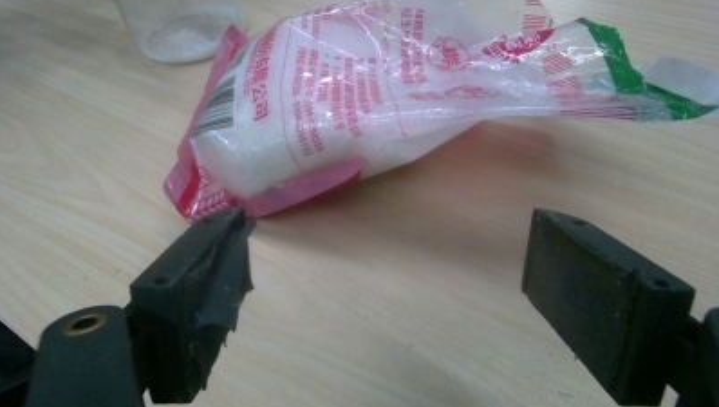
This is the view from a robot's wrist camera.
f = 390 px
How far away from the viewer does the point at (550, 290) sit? 9.0 cm
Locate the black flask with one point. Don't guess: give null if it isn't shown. null
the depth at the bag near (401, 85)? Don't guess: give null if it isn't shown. 15.4 cm
